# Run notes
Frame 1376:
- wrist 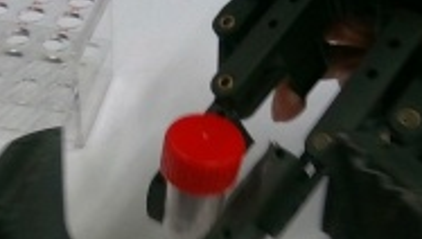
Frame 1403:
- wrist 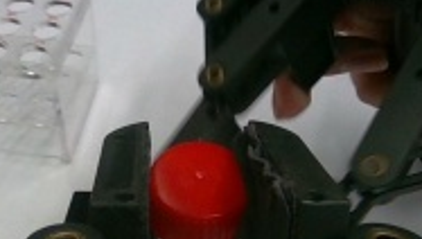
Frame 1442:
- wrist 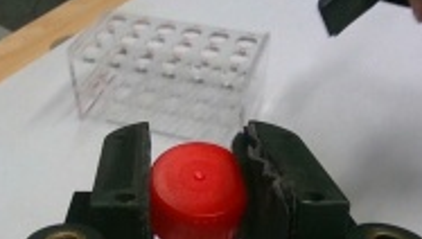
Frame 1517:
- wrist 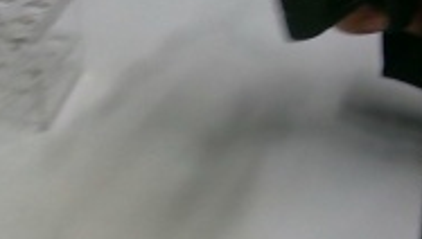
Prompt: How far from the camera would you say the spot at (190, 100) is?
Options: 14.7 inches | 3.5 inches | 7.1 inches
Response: 14.7 inches

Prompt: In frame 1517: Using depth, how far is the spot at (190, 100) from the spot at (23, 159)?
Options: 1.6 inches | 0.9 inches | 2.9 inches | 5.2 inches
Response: 5.2 inches

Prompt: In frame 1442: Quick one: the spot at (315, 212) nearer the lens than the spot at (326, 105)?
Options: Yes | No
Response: Yes

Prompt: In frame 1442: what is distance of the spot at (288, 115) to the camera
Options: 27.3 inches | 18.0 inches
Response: 18.0 inches

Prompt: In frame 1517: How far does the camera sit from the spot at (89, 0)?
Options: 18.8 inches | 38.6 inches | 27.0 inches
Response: 18.8 inches

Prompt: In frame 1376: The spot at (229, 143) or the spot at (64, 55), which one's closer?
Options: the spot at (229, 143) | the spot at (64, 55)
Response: the spot at (229, 143)

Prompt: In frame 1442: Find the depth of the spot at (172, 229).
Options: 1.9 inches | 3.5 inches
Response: 3.5 inches

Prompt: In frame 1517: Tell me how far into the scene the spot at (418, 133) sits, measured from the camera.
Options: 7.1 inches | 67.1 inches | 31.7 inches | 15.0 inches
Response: 15.0 inches

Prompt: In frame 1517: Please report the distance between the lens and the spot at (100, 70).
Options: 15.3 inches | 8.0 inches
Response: 15.3 inches

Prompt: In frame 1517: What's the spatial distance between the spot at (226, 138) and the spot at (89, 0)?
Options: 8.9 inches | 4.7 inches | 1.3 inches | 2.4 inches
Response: 8.9 inches

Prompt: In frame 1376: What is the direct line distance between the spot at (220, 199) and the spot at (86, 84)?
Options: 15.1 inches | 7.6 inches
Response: 7.6 inches

